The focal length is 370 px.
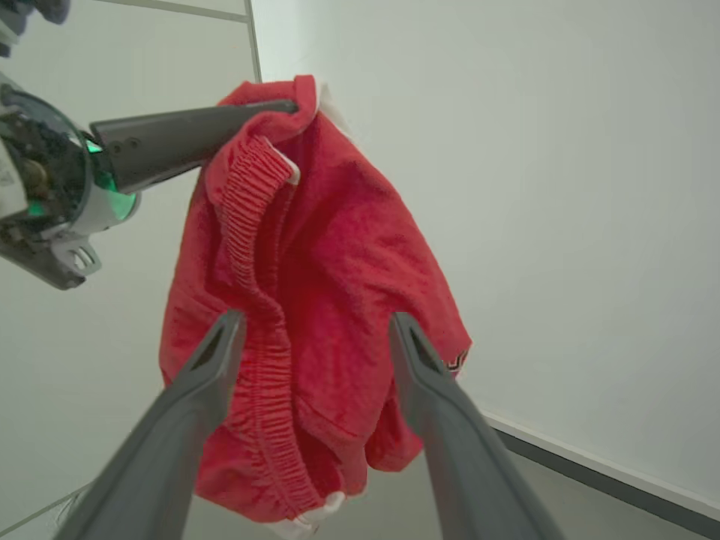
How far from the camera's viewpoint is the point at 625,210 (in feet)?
1.80

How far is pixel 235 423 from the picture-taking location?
145 mm

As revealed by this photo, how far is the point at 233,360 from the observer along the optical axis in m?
0.09

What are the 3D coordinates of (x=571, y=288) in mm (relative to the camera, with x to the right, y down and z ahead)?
(340, 31, 625)

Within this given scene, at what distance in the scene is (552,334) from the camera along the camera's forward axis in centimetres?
66.6

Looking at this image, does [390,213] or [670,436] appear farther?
[670,436]

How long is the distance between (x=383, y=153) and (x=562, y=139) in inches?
13.00

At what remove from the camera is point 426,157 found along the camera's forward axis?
730 mm

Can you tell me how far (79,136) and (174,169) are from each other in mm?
32

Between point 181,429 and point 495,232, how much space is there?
2.227 ft

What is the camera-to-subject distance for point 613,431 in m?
0.64

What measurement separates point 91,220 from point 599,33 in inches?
24.82

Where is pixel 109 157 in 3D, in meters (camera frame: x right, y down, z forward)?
(-0.089, -0.040, 0.125)

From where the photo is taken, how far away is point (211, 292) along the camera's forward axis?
143 millimetres

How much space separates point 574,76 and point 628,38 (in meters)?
0.07

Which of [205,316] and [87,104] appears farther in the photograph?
[87,104]

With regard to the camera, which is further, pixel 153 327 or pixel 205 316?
pixel 153 327

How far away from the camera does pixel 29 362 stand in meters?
0.51

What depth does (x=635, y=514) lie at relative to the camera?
598 mm

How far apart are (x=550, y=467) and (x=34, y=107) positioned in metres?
0.88

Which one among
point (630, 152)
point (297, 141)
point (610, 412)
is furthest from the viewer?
point (610, 412)

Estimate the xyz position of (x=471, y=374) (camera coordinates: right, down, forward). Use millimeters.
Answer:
(235, 224, 797)

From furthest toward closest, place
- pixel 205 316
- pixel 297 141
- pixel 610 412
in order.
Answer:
pixel 610 412, pixel 297 141, pixel 205 316
